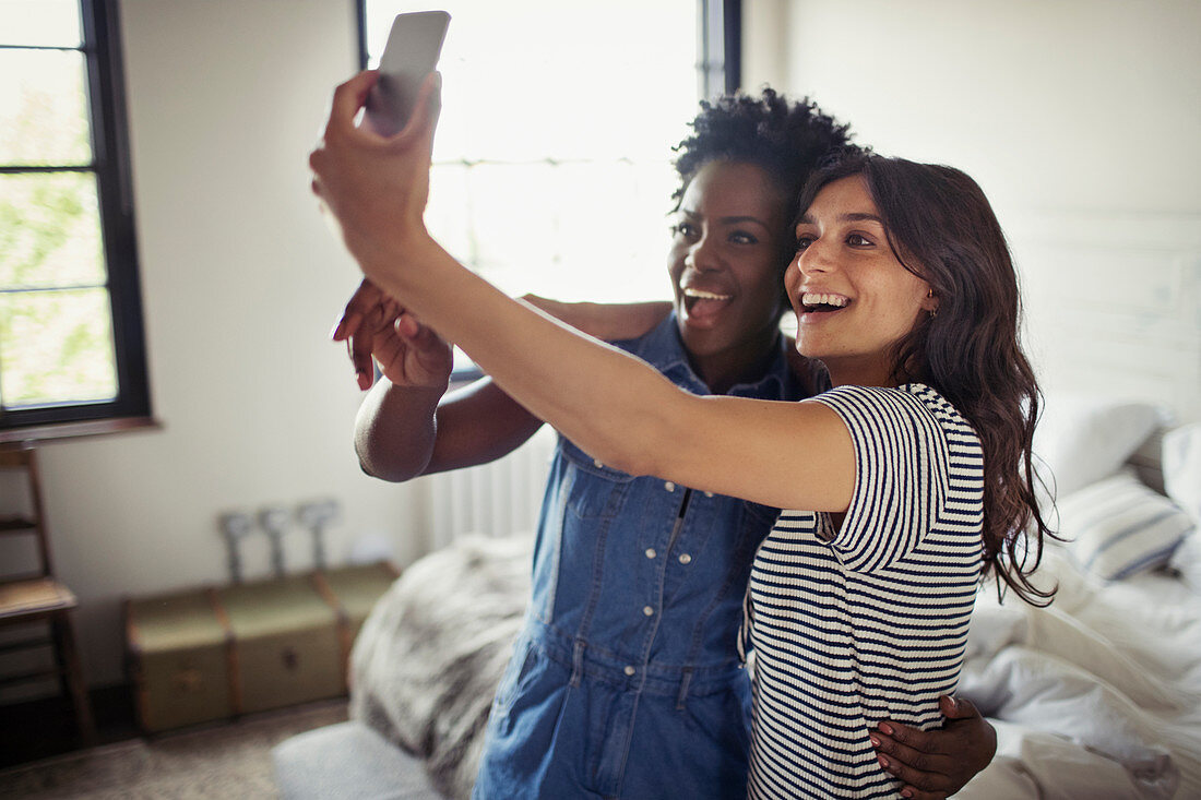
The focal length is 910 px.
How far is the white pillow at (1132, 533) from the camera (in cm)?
197.3
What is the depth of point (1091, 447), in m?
2.244
